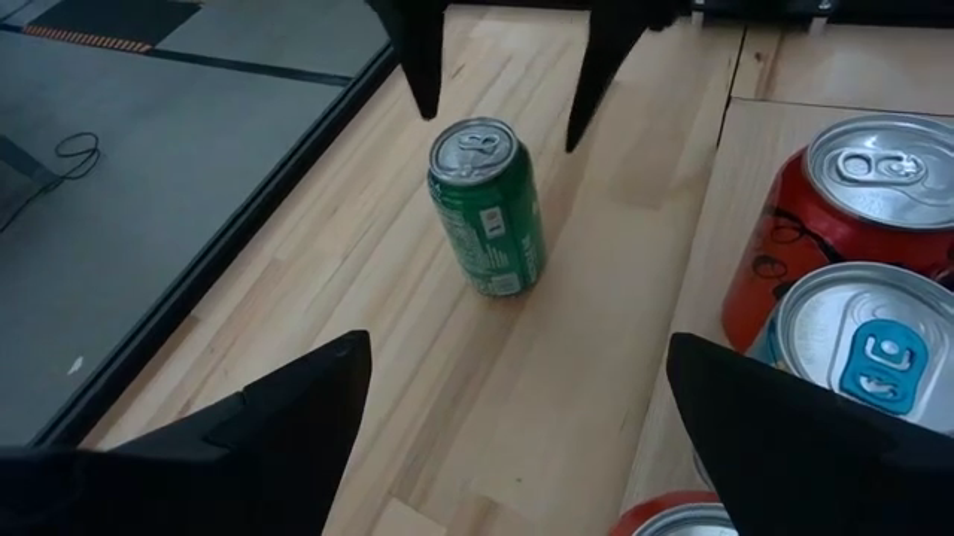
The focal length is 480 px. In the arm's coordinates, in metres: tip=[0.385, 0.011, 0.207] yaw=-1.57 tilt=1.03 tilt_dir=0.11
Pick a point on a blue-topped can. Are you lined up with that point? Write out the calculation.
Blue-topped can: at (856, 334)
Where the gripper would land if lowered vertically: (564, 533)
Error right in the picture ≈ 0.085 m
Error up in the picture ≈ 0.013 m
Picture right, in the arm's axes = (cos(yaw), sin(yaw)) = (cos(-1.57), sin(-1.57)) = (0.001, -1.000)
Picture up, in the arm's axes = (-sin(yaw), cos(yaw)) = (1.000, 0.001)
Move = error right × picture right + error up × picture up = 0.085 × (0.001, -1.000) + 0.013 × (1.000, 0.001) = (0.013, -0.085) m
Goal = tip + move = (0.385, 0.011) + (0.013, -0.085) = (0.398, -0.074) m
Distance to move = √(0.013² + (-0.085)²) = 0.086 m
Lined up (within 0.02 m)? 0.086 ≥ 0.02, so no
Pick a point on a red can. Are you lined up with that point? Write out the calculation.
Red can: at (859, 203)
Where the gripper would land if lowered vertically: (564, 533)
Error right in the picture ≈ 0.112 m
Error up in the picture ≈ 0.065 m
Picture right, in the arm's axes = (cos(yaw), sin(yaw)) = (cos(-1.57), sin(-1.57)) = (0.001, -1.000)
Picture up, in the arm's axes = (-sin(yaw), cos(yaw)) = (1.000, 0.001)
Move = error right × picture right + error up × picture up = 0.112 × (0.001, -1.000) + 0.065 × (1.000, 0.001) = (0.065, -0.112) m
Goal = tip + move = (0.385, 0.011) + (0.065, -0.112) = (0.450, -0.101) m
Distance to move = √(0.065² + (-0.112)²) = 0.129 m
Lined up (within 0.02 m)? 0.129 ≥ 0.02, so no
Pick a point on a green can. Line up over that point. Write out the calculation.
Green can: at (482, 186)
Where the gripper would land if lowered vertically: (564, 533)
Error right in the picture ≈ -0.025 m
Error up in the picture ≈ 0.154 m
Picture right, in the arm's axes = (cos(yaw), sin(yaw)) = (cos(-1.57), sin(-1.57)) = (0.001, -1.000)
Picture up, in the arm's axes = (-sin(yaw), cos(yaw)) = (1.000, 0.001)
Move = error right × picture right + error up × picture up = -0.025 × (0.001, -1.000) + 0.154 × (1.000, 0.001) = (0.154, 0.025) m
Goal = tip + move = (0.385, 0.011) + (0.154, 0.025) = (0.539, 0.036) m
Distance to move = √(0.154² + 0.025²) = 0.156 m
Lined up already (within 0.02 m)? 0.156 ≥ 0.02, so no
